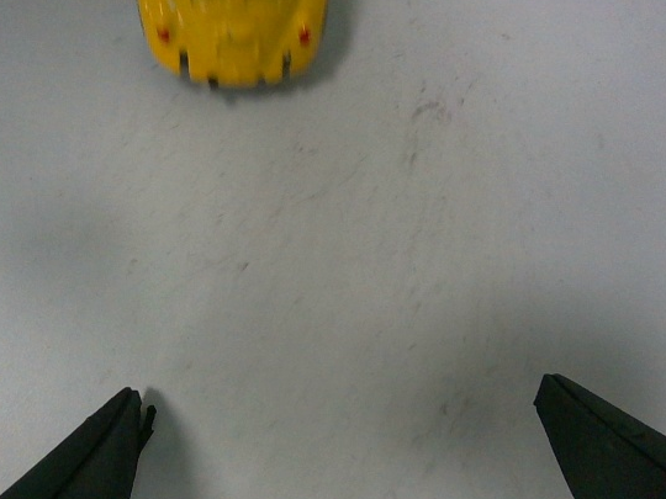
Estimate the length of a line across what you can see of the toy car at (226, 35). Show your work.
Actual size ≈ 4.1 cm
Edges: (146, 35), (322, 35)
Apparent size = 322 - 146 = 176 px
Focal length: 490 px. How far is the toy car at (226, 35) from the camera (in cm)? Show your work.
Depth = focal length × actual size / apparent size = 490 × 4.1 / 176 = 11.4 cm
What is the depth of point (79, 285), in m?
0.107
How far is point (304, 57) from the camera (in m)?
0.118
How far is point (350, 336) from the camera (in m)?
0.114
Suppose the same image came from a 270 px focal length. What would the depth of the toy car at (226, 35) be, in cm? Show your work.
Depth = focal length × actual size / apparent size = 270 × 4.1 / 176 = 6.3 cm
